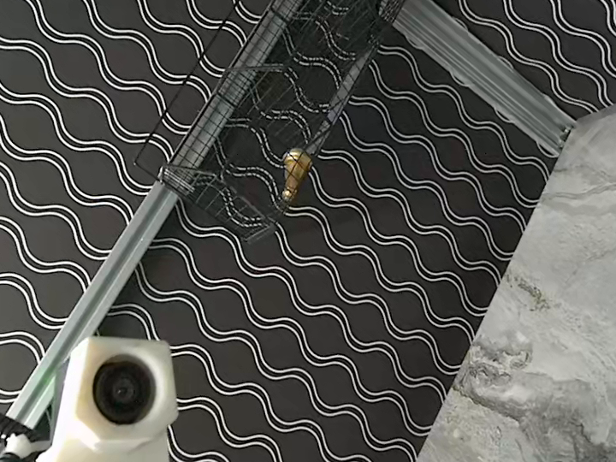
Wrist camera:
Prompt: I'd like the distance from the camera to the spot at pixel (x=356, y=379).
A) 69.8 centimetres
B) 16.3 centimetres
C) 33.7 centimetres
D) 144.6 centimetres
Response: A

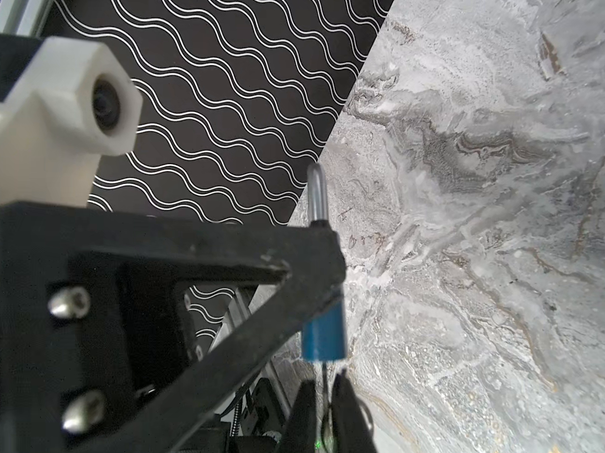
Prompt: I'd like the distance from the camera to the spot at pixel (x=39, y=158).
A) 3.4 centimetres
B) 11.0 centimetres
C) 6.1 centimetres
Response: B

